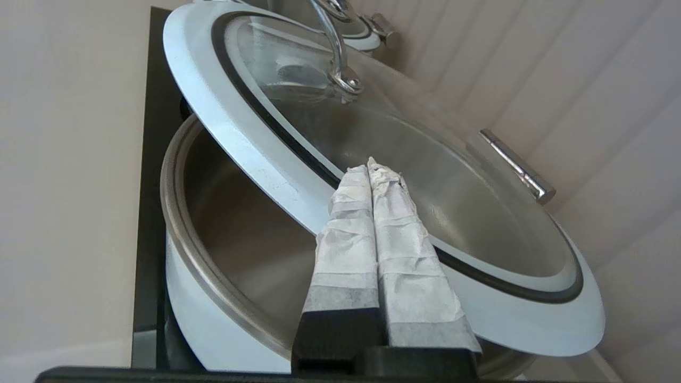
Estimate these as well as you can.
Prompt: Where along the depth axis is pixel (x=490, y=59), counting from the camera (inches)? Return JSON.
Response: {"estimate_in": 17.3}

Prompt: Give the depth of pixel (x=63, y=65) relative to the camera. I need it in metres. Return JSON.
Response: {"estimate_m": 0.456}

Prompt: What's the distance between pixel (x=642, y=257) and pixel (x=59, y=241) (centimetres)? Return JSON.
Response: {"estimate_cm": 50.0}

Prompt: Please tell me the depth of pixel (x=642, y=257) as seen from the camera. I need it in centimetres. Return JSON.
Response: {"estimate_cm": 30.4}

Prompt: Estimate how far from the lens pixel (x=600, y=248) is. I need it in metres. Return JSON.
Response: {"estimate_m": 0.333}

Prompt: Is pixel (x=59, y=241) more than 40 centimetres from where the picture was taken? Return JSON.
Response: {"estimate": false}

